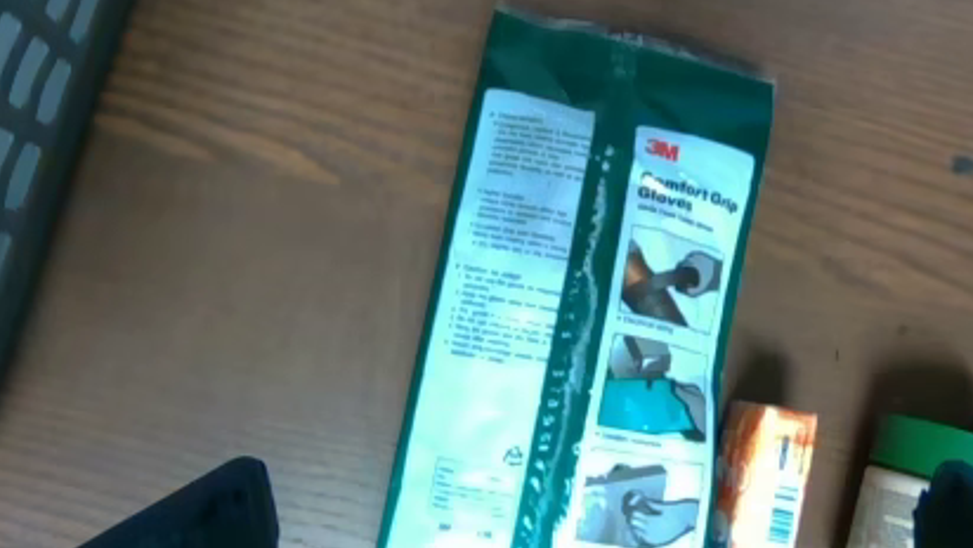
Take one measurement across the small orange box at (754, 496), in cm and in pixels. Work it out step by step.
True span ≈ 3.4 cm
Edge pixels: (719, 490), (800, 506)
Span in pixels = √((800 − 719)² + (506 − 490)²) = 83 px
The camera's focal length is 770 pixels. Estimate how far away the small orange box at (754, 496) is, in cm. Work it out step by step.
Distance from the camera = focal length × true span ÷ span in pixels = 770 × 3.4 ÷ 83 = 31.5 cm
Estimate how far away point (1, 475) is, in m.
0.33
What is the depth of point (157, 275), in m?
0.35
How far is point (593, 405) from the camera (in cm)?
31.6
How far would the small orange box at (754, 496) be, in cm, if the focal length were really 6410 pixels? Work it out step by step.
Distance from the camera = focal length × true span ÷ span in pixels = 6410 × 3.4 ÷ 83 = 262.6 cm
